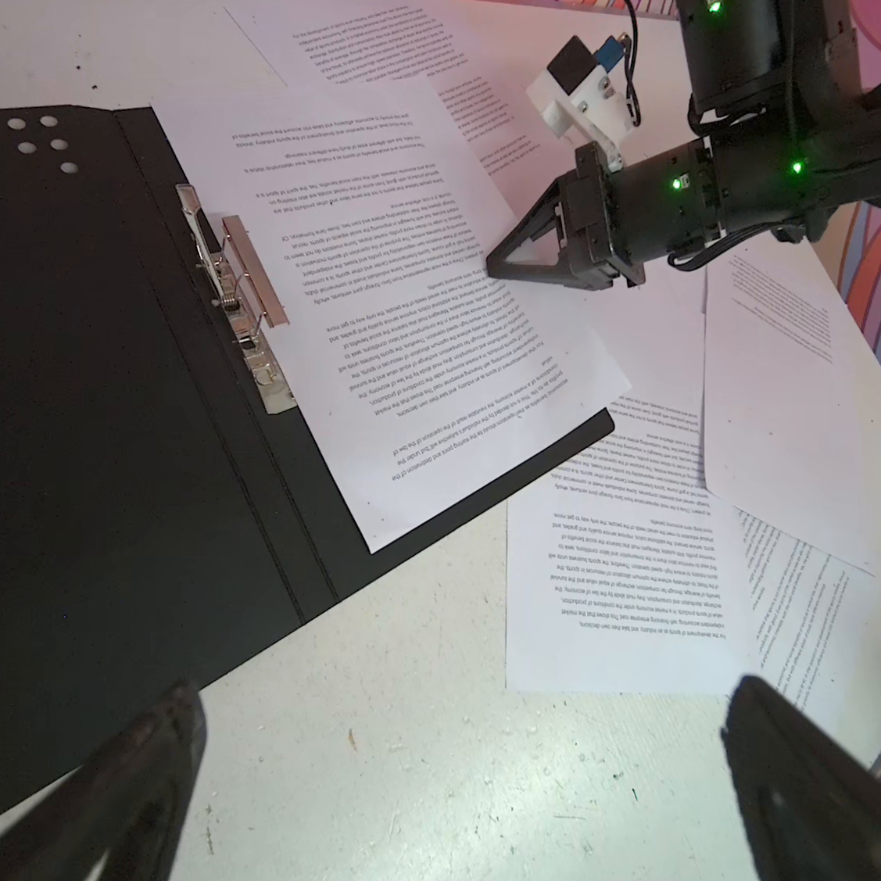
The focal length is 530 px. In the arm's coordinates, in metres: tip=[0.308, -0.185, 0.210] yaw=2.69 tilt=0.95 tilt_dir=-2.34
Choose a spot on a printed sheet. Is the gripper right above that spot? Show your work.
Printed sheet: at (395, 313)
Spot straight below the gripper: (296, 685)
Error right in the picture: about 0.039 m
Error up in the picture: about 0.210 m
Picture right, in the arm's axes = (cos(yaw), sin(yaw)) = (cos(2.69), sin(2.69)) = (-0.900, 0.436)
Picture up, in the arm's axes = (-sin(yaw), cos(yaw)) = (-0.436, -0.900)
Move = error right * picture right + error up * picture up = 0.039 * (-0.900, 0.436) + 0.210 * (-0.436, -0.900) = (-0.127, -0.172) m
Target = tip + move = (0.308, -0.185) + (-0.127, -0.172) = (0.181, -0.357) m
Distance to move = sqrt((-0.127)^2 + (-0.172)^2) = 0.214 m
Lined up (within 0.02 m)? 0.214 >= 0.02, so no
